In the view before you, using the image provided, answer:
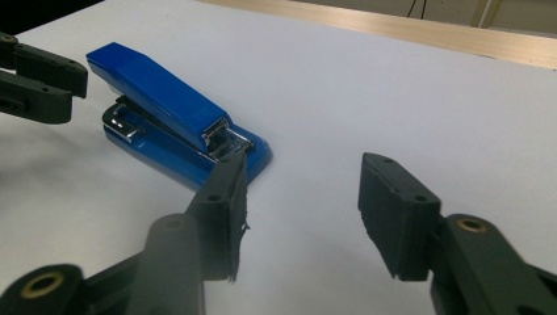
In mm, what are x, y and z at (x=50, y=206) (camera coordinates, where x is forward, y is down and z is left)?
(178, 31, 143)

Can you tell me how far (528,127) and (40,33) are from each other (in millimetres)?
564

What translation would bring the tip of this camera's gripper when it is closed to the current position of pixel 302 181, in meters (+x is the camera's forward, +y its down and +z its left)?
(0.056, 0.008, -0.006)

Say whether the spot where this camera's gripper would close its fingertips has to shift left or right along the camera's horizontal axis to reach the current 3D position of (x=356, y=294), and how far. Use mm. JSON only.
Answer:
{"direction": "right", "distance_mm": 25}

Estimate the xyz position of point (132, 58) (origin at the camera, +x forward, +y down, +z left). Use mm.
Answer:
(179, -62, 92)

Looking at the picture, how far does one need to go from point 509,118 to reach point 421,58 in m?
0.09

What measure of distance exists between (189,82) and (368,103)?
0.522 feet

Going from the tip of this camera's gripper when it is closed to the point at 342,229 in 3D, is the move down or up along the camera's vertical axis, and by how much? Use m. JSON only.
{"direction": "down", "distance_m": 0.030}

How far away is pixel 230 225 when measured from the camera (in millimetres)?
75

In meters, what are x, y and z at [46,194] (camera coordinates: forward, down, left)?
(0.185, 0.025, 0.152)

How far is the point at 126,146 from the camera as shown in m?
0.20

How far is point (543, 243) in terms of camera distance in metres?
0.13

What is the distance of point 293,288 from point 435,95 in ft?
0.56

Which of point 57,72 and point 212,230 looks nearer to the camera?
point 212,230

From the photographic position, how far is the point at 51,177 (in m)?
0.20

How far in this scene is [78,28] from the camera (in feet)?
1.31

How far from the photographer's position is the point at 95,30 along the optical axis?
0.38 metres

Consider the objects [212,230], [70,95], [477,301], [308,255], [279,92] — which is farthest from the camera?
[279,92]

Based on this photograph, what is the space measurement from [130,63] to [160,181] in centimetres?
7.6

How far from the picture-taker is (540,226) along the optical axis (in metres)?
0.13

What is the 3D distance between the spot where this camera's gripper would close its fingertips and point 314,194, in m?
0.05

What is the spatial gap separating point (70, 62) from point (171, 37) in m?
0.17

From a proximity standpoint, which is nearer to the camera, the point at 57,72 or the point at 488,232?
the point at 488,232

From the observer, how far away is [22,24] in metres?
0.59

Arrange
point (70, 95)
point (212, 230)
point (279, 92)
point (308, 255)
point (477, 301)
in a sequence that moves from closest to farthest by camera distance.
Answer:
point (477, 301) < point (212, 230) < point (308, 255) < point (70, 95) < point (279, 92)

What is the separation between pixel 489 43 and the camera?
286 mm

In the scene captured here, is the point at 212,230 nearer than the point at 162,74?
Yes
